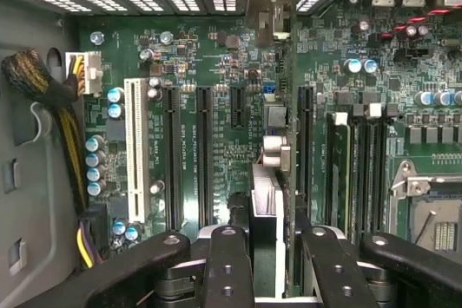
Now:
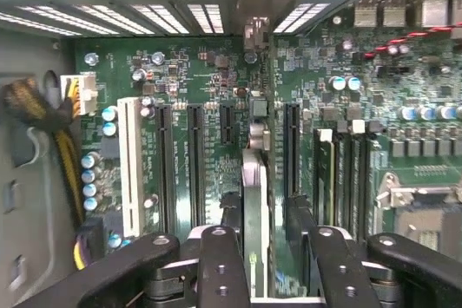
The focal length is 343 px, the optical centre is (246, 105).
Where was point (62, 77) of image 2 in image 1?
[67, 54]
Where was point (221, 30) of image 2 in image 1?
[234, 8]
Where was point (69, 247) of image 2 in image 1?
[72, 233]
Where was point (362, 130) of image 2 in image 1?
[379, 114]
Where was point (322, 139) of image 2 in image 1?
[337, 123]
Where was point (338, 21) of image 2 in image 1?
[354, 0]
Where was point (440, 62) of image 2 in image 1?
[460, 45]
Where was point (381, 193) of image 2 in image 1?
[397, 182]
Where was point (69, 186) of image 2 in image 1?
[72, 169]
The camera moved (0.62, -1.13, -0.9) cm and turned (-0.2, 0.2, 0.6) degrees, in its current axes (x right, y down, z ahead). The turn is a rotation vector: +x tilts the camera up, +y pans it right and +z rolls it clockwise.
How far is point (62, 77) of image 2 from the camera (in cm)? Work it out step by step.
Match in image 1: (67, 54)
Lens distortion: small
Without the rotation = (67, 54) rotated by (0.2, -0.2, -0.6) degrees = (65, 55)
Parallax in y = 55 - 77 = -22 px
Pixels from centre = 55 - 105 = -50 px
Depth = (focal length * move down - pixels from centre * move ahead) / parallax = (343 * (-1.13) - (-50) * (-0.9)) / (-22) = (-387.59 - 45) / (-22) = -432.59 / (-22) = 19.7 cm
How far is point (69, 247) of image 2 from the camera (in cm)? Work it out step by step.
Match in image 1: (72, 233)
Lens distortion: small
Without the rotation = (72, 233) rotated by (0.2, -0.2, -0.6) degrees = (72, 234)
Parallax in y = 234 - 247 = -13 px
Pixels from centre = 234 - 105 = 129 px
Depth = (focal length * move down - pixels from centre * move ahead) / parallax = (343 * (-1.13) - 129 * (-0.9)) / (-13) = (-387.59 - (-116.1)) / (-13) = -271.49 / (-13) = 20.9 cm
